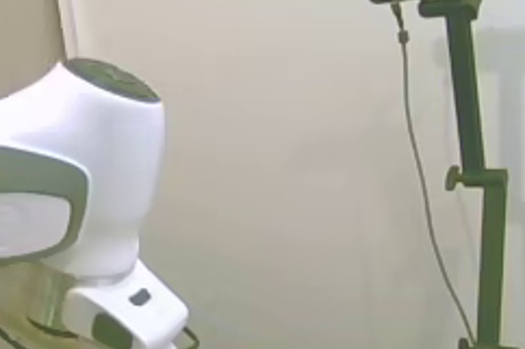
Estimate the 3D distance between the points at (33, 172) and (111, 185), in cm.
6.1
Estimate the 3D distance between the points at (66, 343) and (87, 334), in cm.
4.5
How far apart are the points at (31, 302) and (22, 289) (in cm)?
1.2
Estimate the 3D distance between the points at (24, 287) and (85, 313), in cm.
4.9
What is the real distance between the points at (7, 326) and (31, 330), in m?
0.021
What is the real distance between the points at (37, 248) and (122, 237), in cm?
7.3
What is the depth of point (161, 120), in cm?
56.0
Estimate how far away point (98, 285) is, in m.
0.583
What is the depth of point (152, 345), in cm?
57.7
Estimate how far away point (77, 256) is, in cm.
57.0
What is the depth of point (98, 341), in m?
0.590
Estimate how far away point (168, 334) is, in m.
0.592
